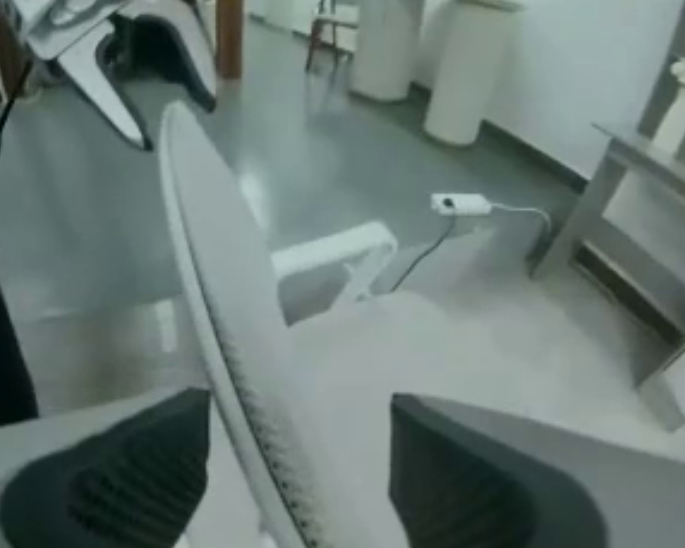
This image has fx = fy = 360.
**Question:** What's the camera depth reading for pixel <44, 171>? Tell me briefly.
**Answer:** Close to 112.3 cm.

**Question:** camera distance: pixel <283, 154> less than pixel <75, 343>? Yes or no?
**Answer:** no

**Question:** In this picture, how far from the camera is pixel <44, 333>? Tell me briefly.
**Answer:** Estimated at 74.1 cm.

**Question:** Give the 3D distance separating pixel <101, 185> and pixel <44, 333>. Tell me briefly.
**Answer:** It comes to 63.6 cm.

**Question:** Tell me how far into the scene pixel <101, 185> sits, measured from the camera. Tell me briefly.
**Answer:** The depth is 112.3 cm.

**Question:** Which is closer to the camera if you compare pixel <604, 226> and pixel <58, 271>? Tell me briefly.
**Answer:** Pixel <58, 271>, by the look of it.

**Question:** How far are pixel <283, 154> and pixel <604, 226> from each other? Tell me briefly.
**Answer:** About 144.9 cm apart.

